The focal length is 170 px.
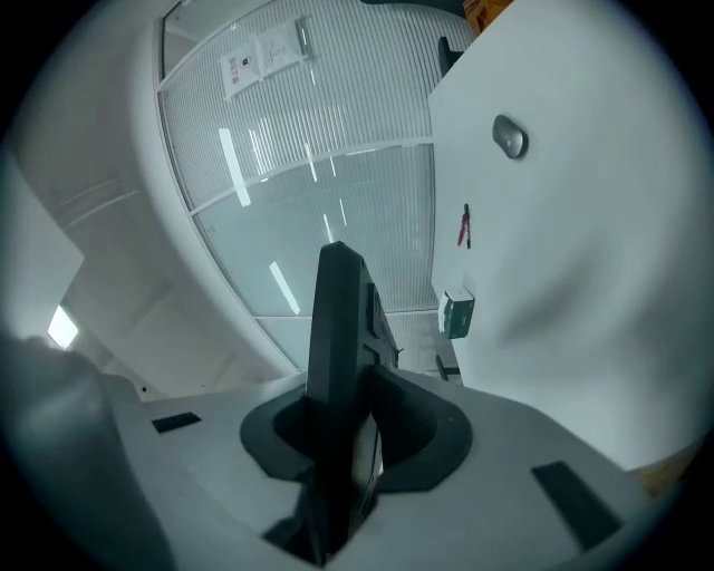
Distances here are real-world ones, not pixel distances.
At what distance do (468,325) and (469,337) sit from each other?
5.2cm

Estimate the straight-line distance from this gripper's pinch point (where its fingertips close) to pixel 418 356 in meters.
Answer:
1.757

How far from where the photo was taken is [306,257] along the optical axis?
1.039 metres

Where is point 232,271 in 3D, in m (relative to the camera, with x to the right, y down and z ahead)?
(-1.034, -0.105, 1.191)

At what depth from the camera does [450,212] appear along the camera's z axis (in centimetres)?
58.2

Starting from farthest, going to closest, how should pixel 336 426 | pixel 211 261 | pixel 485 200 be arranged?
pixel 211 261, pixel 485 200, pixel 336 426

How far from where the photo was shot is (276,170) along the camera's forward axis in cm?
72.3

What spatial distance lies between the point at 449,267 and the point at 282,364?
2.333 m

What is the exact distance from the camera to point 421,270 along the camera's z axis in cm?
100.6

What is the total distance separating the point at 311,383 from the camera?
0.075m

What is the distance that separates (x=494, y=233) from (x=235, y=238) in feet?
4.509

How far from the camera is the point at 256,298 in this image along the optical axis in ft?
4.406

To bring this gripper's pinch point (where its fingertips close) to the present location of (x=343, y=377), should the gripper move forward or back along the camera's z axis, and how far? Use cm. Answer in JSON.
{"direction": "back", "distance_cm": 3.1}

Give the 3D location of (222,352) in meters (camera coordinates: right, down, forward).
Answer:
(-2.091, 1.060, 2.064)

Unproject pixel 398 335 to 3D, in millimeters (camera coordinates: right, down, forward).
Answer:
(352, 444, 1406)

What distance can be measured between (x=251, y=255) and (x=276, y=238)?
0.927ft

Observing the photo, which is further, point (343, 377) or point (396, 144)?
point (396, 144)

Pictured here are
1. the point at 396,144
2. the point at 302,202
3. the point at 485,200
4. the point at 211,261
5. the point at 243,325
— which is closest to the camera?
the point at 485,200

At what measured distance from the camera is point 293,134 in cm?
61.5

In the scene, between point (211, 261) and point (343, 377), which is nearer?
point (343, 377)

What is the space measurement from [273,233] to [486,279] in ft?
3.554

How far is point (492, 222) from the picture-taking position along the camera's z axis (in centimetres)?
32.8

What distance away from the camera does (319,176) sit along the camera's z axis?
74.0cm

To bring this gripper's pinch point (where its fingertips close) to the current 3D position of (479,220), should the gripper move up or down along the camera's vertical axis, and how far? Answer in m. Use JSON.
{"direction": "up", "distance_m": 0.230}

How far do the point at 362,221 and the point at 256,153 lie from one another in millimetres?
690

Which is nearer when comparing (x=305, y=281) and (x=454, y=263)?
(x=454, y=263)

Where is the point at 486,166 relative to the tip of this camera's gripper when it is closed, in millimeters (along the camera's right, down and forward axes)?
(311, -332, 184)
